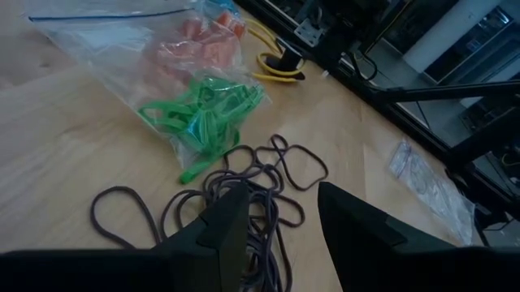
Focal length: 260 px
pointing at the blue strip: required horizontal and vertical move
(in centimetres) Use signs: + is right and up.
Answer: [-19.3, 8.1]
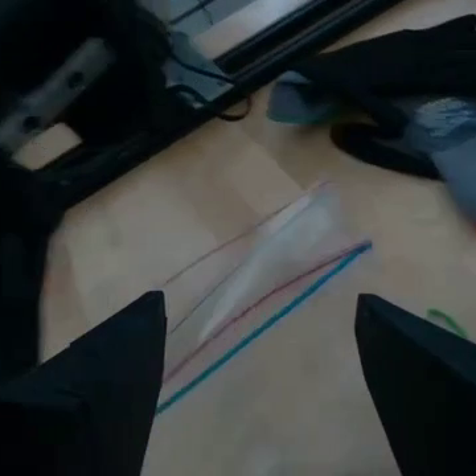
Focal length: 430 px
pointing at the glove located at (452,58): required horizontal and vertical move
(in centimetres) Positive means right and up.
Answer: [18.5, 7.2]
